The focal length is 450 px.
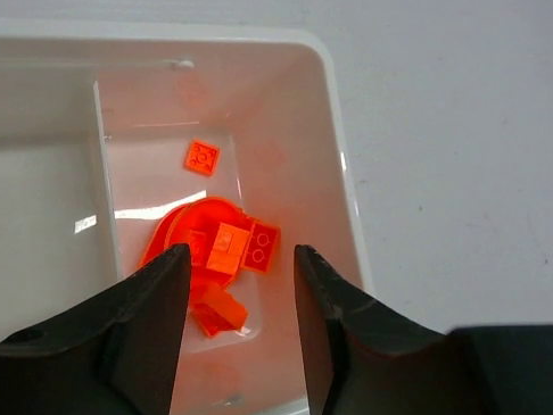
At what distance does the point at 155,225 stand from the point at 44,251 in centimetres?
5.4

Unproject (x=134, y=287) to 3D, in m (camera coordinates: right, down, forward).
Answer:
(-0.033, 0.018, 0.102)

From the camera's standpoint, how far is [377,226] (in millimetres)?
291

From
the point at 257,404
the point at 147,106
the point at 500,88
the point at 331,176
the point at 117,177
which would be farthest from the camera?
the point at 500,88

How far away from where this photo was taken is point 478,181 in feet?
1.087

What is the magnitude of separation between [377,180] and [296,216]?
10.9cm

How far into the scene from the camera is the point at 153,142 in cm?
23.8

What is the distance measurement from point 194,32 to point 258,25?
0.431 feet

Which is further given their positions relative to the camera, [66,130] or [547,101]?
[547,101]

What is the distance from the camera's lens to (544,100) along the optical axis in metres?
0.374

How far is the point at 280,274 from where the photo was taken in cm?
22.5

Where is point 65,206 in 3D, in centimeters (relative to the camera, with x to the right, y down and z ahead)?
(-10.4, -0.1, 21.6)

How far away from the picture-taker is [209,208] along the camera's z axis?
20.7cm

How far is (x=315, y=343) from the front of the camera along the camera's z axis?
9.5cm

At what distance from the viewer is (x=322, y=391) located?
0.085m

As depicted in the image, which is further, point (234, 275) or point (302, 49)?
point (234, 275)

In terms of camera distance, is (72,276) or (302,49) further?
(72,276)

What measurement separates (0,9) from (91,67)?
4.22 inches

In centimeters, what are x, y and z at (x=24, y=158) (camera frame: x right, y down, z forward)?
(-12.3, -2.4, 21.2)

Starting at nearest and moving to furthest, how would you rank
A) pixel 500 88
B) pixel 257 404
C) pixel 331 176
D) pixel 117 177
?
pixel 257 404
pixel 331 176
pixel 117 177
pixel 500 88

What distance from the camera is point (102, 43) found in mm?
148

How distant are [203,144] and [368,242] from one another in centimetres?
12.2

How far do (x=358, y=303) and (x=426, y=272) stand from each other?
0.225 m
